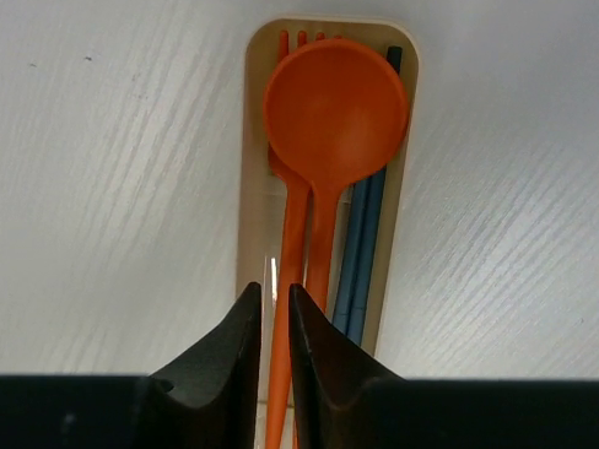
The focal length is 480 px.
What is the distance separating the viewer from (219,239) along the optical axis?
173 millimetres

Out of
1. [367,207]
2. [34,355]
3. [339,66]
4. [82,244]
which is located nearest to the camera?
[339,66]

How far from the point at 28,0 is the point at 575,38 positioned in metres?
0.17

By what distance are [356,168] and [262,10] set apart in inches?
2.18

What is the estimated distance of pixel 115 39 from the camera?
15.4 cm

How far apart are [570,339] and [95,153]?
0.18 m

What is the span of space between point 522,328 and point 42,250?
0.18 meters

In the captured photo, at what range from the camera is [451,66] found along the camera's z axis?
0.477 feet

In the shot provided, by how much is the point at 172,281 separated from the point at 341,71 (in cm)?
10.0

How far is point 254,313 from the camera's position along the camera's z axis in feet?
0.40

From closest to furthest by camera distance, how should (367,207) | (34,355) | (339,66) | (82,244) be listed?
(339,66) < (367,207) < (82,244) < (34,355)

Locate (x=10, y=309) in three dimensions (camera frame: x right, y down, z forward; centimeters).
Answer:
(-12.2, 3.6, 19.7)

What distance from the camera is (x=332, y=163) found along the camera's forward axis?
144mm

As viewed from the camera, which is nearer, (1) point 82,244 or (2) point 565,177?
(2) point 565,177

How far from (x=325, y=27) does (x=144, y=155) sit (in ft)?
0.24

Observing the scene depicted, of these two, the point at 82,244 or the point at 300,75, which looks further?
the point at 82,244

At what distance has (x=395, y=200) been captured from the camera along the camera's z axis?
160mm

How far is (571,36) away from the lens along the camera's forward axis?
0.14 m

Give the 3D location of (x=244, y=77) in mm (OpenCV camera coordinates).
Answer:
(-17, -46, 153)

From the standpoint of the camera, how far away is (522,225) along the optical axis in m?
0.16

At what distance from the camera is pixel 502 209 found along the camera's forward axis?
0.516ft

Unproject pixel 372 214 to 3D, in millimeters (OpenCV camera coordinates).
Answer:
(24, -3, 157)

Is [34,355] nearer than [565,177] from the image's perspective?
No
